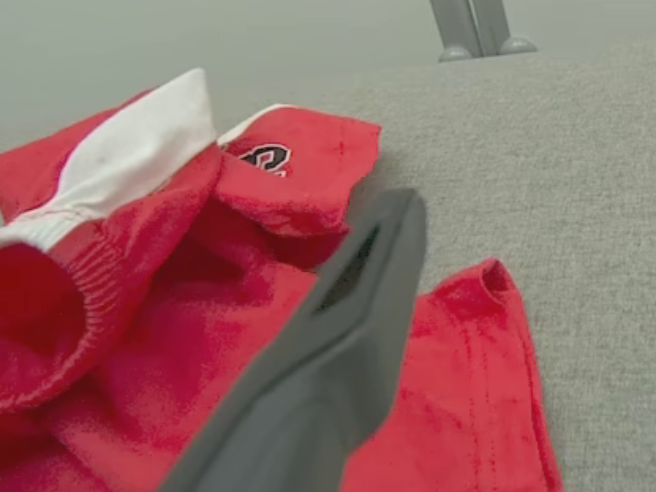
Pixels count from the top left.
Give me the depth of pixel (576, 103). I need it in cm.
Around 36.6 centimeters.
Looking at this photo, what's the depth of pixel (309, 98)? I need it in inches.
It's about 18.5 inches away.
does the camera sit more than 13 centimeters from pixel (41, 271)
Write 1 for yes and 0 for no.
1
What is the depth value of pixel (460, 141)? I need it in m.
The depth is 0.365 meters.
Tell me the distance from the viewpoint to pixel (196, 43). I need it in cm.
It's roughly 90.0 centimeters from the lens.
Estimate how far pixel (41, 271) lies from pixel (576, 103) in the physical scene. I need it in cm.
About 23.7 centimeters apart.
